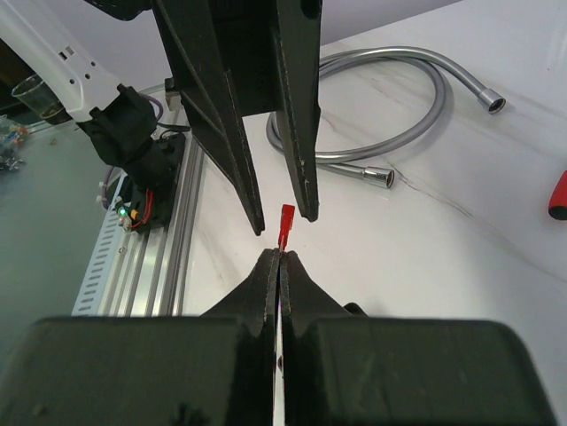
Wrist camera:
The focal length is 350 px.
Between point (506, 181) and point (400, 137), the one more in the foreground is point (506, 181).
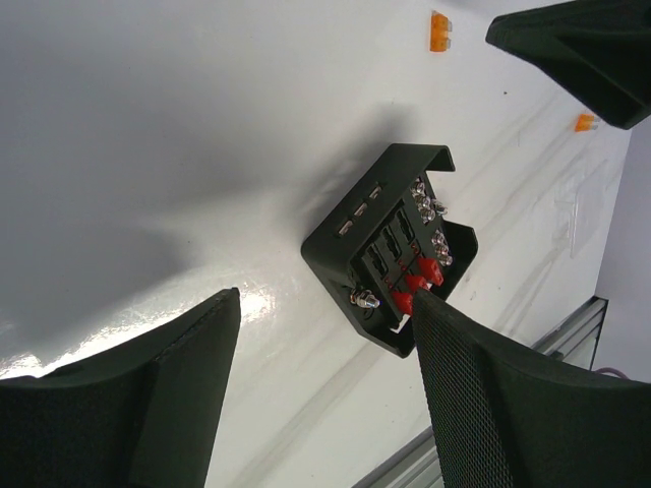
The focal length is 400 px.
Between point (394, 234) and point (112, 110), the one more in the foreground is point (112, 110).
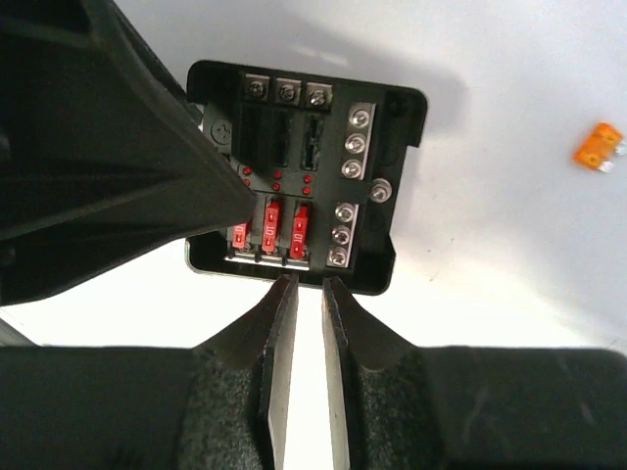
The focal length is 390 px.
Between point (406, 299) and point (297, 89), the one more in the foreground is point (297, 89).
